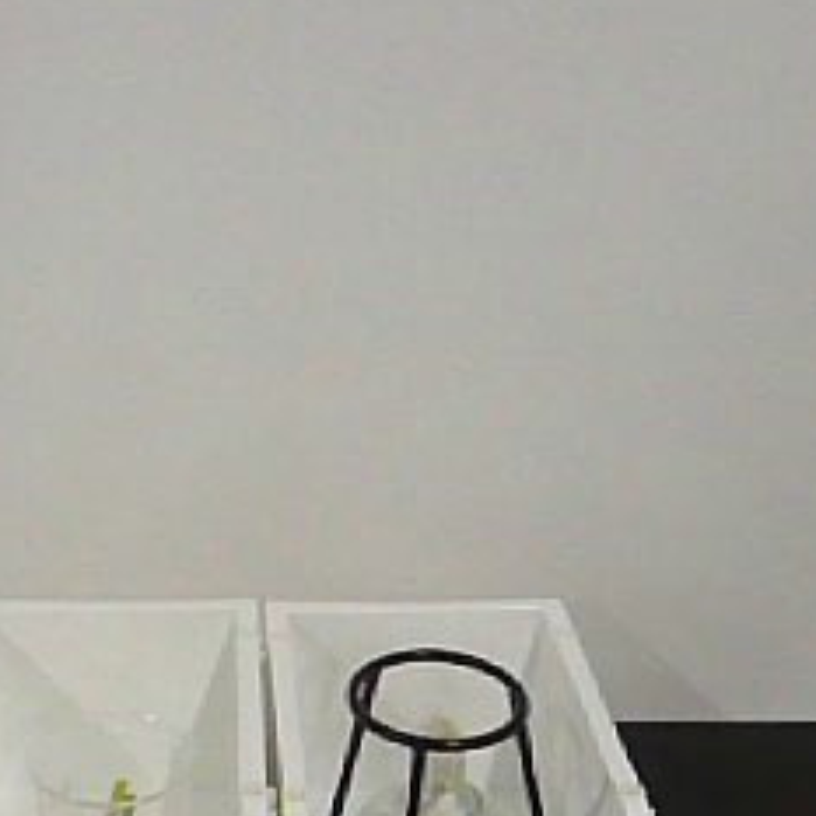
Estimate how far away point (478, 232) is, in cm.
87.2
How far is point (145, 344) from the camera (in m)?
0.895
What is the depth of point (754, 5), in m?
0.832
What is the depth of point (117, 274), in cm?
88.0
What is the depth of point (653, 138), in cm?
85.3
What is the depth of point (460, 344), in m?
0.894
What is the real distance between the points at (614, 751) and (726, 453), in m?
0.232
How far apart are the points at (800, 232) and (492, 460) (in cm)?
19.4
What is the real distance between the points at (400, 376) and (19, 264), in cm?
20.5
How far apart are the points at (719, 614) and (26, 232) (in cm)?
43.2
